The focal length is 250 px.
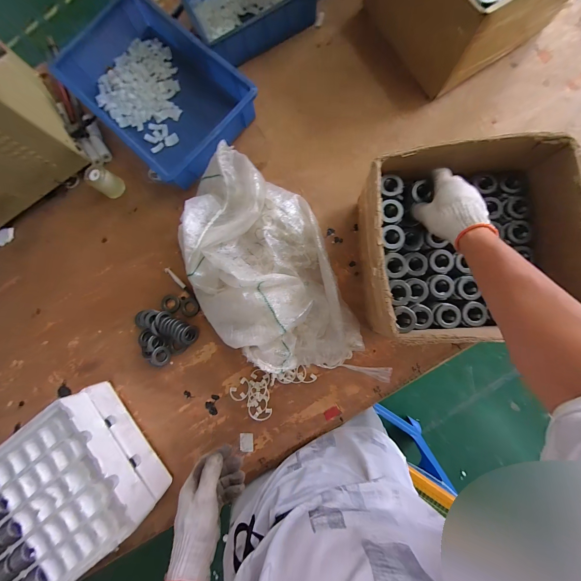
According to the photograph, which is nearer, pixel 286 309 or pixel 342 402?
pixel 286 309

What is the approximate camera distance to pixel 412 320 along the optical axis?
0.432 meters

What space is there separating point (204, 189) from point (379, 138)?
430mm

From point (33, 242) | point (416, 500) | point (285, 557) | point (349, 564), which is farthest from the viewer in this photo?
point (33, 242)

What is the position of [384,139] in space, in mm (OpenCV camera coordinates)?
(220, -354, 587)

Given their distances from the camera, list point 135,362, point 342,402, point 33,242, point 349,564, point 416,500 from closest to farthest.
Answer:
point 349,564 < point 416,500 < point 342,402 < point 135,362 < point 33,242

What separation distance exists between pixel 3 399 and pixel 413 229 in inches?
43.82

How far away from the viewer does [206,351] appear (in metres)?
0.601

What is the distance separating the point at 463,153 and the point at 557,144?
13.6 cm

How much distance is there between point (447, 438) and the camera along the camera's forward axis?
1392mm

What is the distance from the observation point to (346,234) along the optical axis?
1.938 feet

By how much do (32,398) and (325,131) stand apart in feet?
3.325

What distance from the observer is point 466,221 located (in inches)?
13.73

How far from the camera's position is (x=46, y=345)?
668mm

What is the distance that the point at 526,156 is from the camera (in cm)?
42.5

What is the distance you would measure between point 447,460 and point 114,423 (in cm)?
153.3

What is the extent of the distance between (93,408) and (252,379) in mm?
346

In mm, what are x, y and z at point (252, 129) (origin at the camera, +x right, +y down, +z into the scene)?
(-95, -399, 620)

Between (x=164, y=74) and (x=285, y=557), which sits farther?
(x=164, y=74)

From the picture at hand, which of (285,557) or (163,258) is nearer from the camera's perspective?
(285,557)

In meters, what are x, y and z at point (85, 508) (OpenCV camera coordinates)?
(-0.411, 0.437, 0.502)

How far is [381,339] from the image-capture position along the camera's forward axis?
0.563m

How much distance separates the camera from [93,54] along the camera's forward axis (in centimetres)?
62.8
